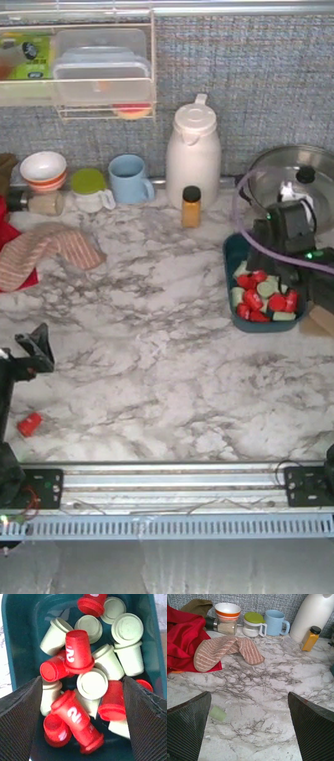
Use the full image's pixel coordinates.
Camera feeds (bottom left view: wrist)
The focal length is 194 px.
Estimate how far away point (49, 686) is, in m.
0.235
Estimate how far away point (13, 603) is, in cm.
21.9
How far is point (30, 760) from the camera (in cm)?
21.9
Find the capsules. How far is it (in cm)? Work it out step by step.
Pixel: (74, 651)
Endpoints: (72, 630), (82, 673)
Apparent size = √((82 - 72)² + (673 - 630)²) = 44 px
Real size ≈ 4.8 cm
Depth = focal length · real size / apparent size = 194 · 4.8 / 44 = 21.2 cm
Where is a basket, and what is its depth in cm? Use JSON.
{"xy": [8, 614], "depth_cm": 21.1}
